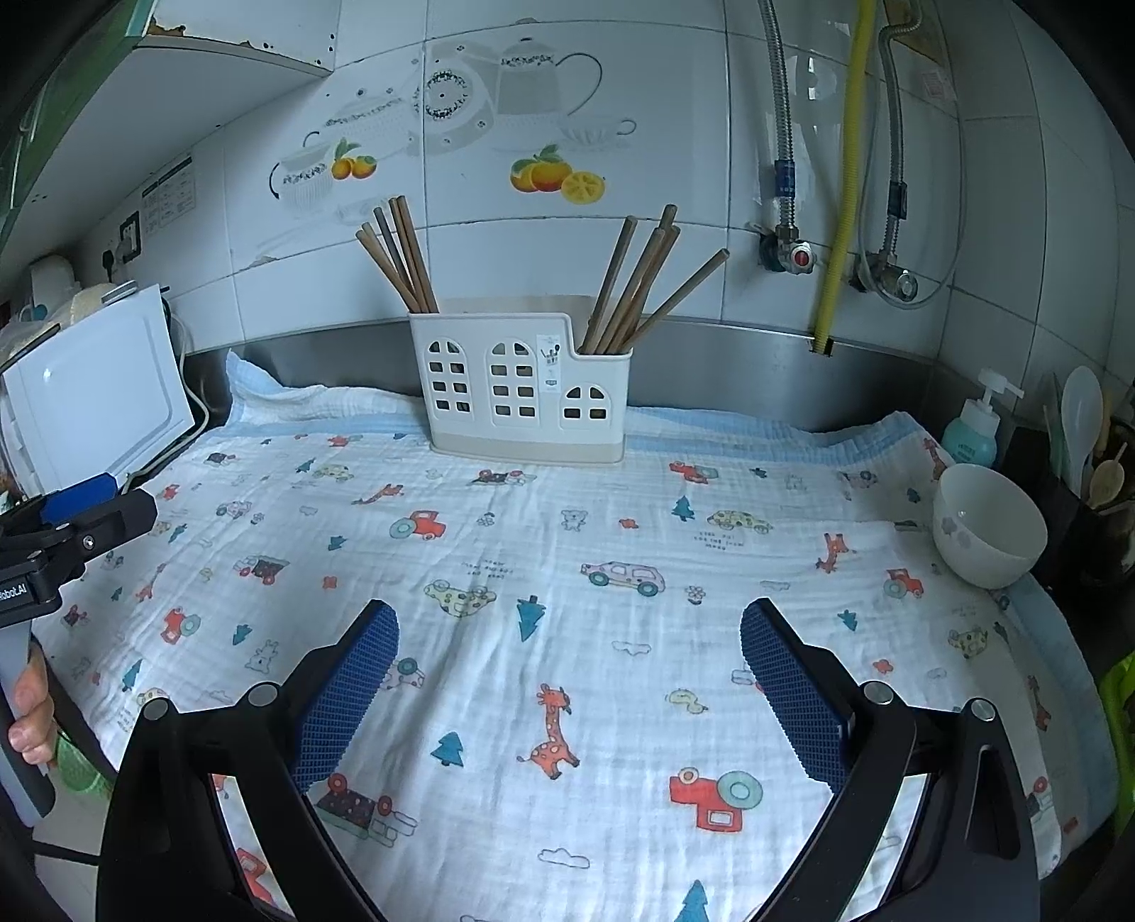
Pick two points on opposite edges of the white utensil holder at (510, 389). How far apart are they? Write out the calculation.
True span: about 15.5 cm
Opposite edges: (519, 298), (522, 460)
Apparent span = sqrt((522 - 519)^2 + (460 - 298)^2) = 162 px
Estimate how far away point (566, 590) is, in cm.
27.8
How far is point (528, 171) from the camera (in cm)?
37.6
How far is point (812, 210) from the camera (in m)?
0.356
